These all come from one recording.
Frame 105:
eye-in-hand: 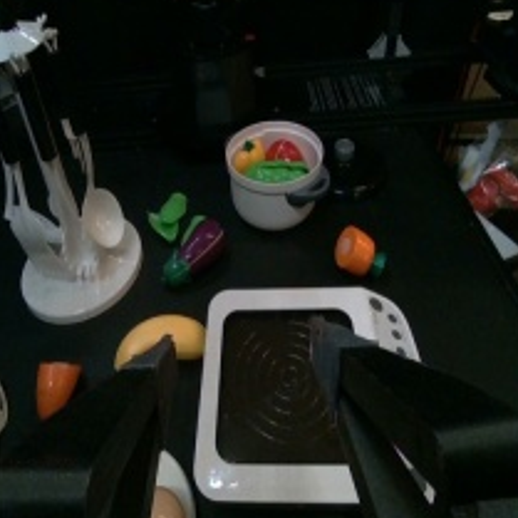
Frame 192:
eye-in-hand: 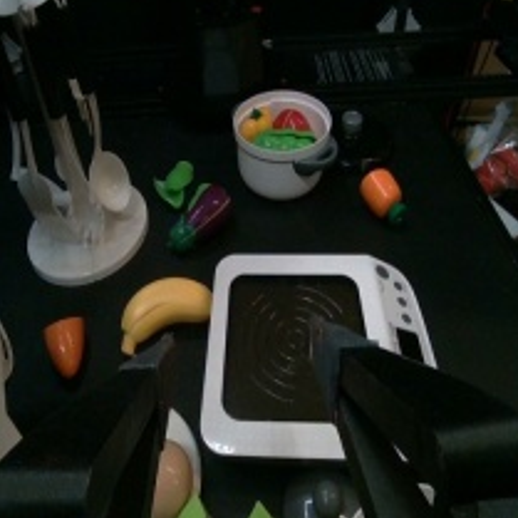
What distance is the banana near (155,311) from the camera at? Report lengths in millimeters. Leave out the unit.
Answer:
340
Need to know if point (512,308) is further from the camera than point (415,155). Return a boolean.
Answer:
False
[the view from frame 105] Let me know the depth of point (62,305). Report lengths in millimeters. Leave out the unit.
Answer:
386
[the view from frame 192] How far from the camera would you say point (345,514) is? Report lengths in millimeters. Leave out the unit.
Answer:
244
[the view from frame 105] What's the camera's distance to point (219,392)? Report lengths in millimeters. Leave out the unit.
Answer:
298
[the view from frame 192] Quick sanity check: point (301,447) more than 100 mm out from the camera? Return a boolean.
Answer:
True
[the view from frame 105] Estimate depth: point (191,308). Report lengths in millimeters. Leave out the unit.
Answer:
394
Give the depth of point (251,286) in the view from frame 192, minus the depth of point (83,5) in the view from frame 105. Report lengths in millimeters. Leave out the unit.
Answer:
-273
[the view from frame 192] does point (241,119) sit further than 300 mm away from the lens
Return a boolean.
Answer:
True
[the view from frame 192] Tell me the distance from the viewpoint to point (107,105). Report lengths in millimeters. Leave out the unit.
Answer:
587
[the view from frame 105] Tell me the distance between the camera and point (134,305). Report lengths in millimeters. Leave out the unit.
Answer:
398
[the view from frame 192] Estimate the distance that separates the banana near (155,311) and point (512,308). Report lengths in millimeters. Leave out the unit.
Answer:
326
